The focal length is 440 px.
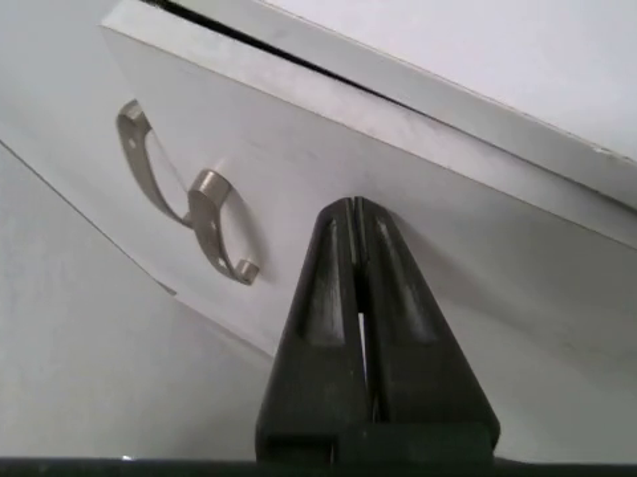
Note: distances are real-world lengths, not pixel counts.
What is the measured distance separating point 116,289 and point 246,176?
3.097ft

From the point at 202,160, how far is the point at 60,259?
3.326 feet

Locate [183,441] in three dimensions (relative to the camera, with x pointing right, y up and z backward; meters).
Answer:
(-0.276, -0.418, -0.893)

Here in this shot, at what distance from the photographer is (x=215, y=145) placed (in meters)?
0.158

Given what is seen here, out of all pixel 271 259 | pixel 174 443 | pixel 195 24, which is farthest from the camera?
pixel 174 443

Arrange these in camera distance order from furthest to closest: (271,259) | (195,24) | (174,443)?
1. (174,443)
2. (271,259)
3. (195,24)

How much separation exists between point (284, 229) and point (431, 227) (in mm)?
80

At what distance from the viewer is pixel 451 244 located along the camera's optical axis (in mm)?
134

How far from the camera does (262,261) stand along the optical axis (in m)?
0.249

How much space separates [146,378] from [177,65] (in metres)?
0.937

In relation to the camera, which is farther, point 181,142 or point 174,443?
point 174,443

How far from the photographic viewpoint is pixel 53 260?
101.6cm

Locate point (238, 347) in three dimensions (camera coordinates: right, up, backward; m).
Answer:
(-0.175, -0.240, -0.955)

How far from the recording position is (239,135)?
0.474 ft

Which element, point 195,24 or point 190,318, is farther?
point 190,318

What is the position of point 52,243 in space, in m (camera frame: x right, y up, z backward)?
(-0.628, -0.011, -1.029)

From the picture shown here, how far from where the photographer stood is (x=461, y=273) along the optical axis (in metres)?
0.147

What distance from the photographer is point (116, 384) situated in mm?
926

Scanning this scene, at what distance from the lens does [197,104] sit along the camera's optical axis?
140 mm

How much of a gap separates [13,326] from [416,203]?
1112mm

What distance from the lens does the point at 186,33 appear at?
0.123m

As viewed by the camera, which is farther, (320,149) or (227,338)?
(227,338)

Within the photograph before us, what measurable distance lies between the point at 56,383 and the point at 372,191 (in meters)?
1.030
